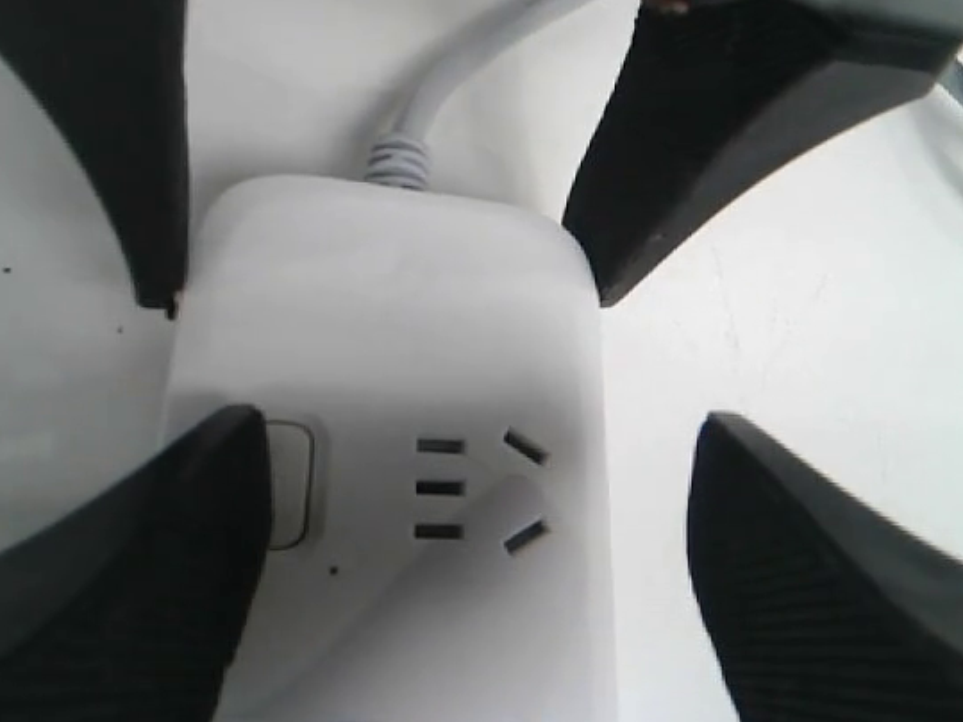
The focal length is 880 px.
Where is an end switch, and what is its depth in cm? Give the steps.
Pixel: (295, 481)
Edge pixels: (289, 422), (293, 545)
Size in pixels = √((293 - 289)² + (545 - 422)²) = 123 px
Real size ≈ 1.8 cm
Distance = focal length · real size / size in pixels = 880 · 1.8 / 123 = 12.9 cm
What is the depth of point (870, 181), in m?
0.224
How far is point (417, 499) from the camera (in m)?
0.135
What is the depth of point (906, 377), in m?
0.211
